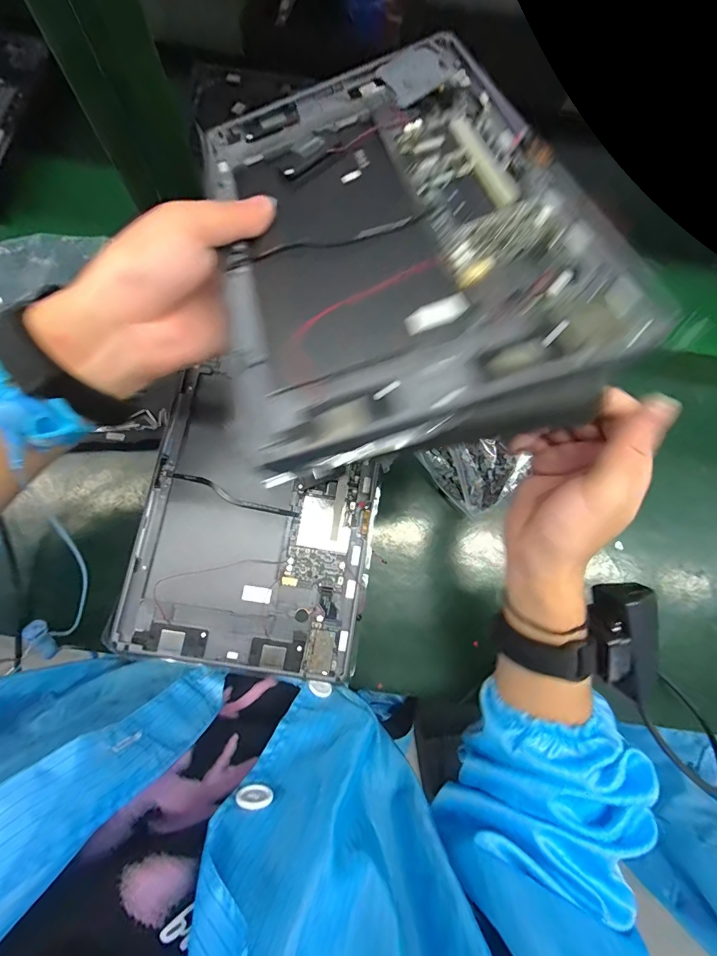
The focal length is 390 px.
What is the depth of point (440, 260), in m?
0.186
